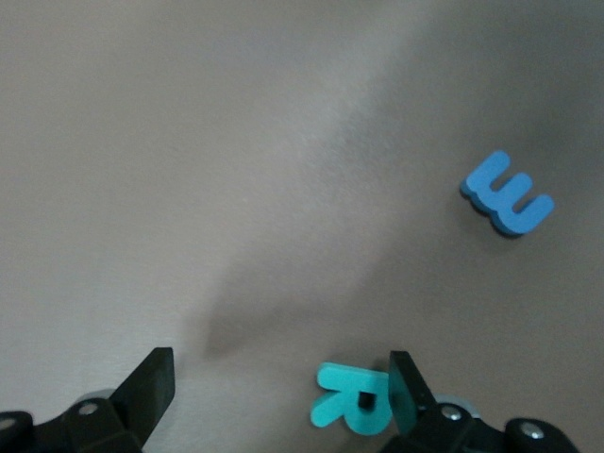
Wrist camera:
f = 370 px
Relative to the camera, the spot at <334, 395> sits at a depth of 0.16 m.
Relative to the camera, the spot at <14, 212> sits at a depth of 0.18 m.
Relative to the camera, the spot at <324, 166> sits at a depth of 0.18 m.
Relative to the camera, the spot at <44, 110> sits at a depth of 0.18 m.
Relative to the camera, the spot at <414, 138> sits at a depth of 0.18 m.
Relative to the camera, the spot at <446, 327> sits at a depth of 0.17 m.
